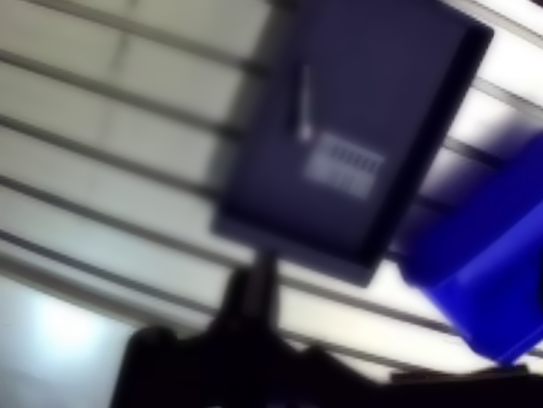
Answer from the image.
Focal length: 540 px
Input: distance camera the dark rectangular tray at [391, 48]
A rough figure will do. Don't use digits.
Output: fourteen inches
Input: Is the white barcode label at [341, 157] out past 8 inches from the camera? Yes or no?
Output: yes
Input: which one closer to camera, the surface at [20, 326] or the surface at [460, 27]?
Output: the surface at [460, 27]
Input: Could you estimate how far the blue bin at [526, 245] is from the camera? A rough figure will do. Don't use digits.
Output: sixteen inches
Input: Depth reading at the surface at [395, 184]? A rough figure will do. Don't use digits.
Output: fifteen inches
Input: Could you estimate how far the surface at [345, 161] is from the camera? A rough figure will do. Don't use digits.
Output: fifteen inches
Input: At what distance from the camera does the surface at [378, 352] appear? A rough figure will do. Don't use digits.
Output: eighteen inches
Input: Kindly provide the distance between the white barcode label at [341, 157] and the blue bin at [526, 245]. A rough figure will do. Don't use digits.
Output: seven inches
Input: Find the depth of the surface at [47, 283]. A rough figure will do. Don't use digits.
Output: seventeen inches
